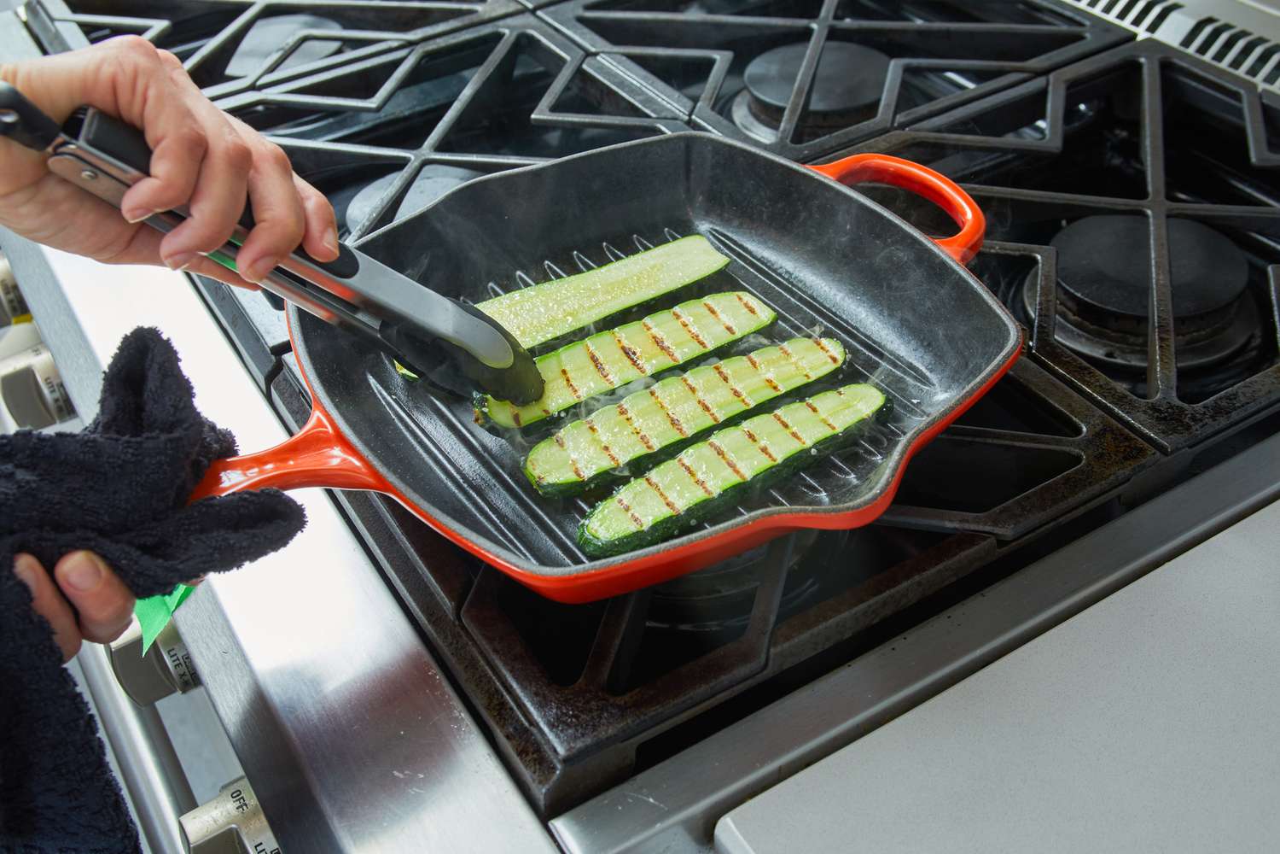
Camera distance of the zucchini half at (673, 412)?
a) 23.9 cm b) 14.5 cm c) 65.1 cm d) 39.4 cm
c
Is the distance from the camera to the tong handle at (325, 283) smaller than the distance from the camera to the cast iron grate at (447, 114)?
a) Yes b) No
a
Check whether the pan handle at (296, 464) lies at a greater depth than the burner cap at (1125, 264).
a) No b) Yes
a
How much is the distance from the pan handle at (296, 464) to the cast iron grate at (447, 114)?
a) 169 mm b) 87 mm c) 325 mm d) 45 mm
c
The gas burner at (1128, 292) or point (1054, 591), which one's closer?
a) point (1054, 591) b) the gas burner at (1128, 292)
a
